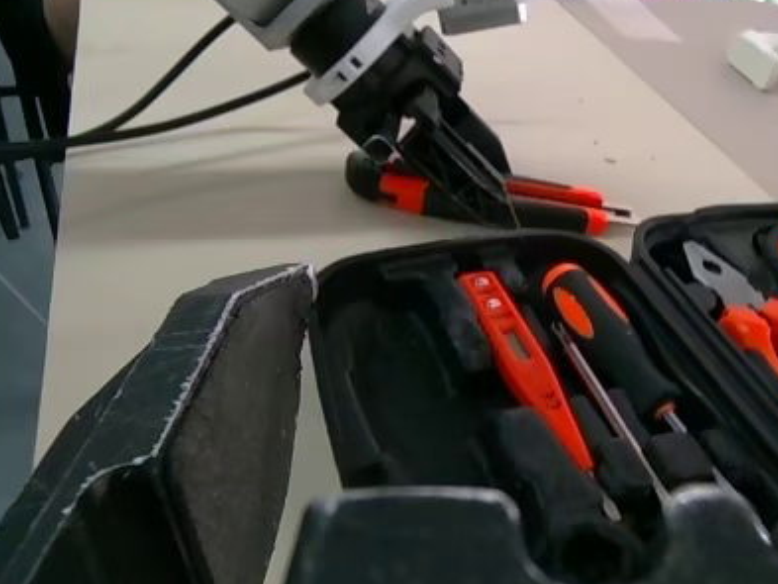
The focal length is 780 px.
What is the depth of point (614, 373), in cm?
30.1
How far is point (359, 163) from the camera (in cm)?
39.1
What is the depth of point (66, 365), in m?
0.288
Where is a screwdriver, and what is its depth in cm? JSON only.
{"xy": [590, 315], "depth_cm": 31.9}
